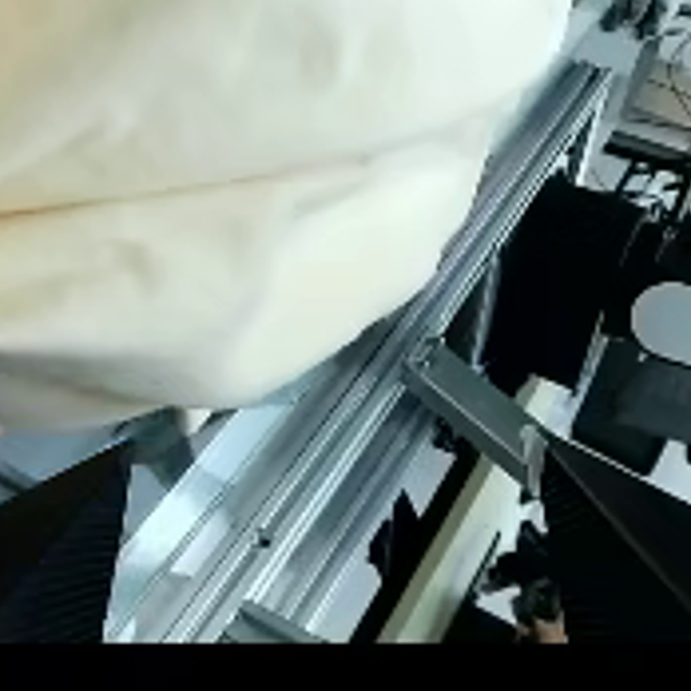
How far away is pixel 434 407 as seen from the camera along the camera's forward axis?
20.07 inches

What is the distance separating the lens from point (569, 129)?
2.256 feet

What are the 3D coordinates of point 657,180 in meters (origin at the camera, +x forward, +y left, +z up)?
(2.943, -0.960, 0.508)

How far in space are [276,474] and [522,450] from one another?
0.124m

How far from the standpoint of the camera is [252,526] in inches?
17.48

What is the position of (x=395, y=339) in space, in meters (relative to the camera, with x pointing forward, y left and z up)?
(0.526, -0.027, 0.003)

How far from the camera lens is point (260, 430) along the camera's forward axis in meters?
0.411

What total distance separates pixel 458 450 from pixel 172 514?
40.5 cm

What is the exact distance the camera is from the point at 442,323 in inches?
21.45

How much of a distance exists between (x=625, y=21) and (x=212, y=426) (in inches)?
24.23

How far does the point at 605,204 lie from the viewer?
63.6cm

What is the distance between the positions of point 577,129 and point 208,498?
17.86 inches

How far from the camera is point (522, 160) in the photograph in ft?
2.117

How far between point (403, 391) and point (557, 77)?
0.298 meters

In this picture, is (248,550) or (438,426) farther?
(438,426)

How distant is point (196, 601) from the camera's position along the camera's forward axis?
41.7 centimetres

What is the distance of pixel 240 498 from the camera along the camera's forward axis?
16.81 inches

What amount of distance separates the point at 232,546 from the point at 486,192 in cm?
30.1

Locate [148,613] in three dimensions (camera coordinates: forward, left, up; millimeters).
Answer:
(379, 78, -107)

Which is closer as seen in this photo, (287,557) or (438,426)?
(287,557)
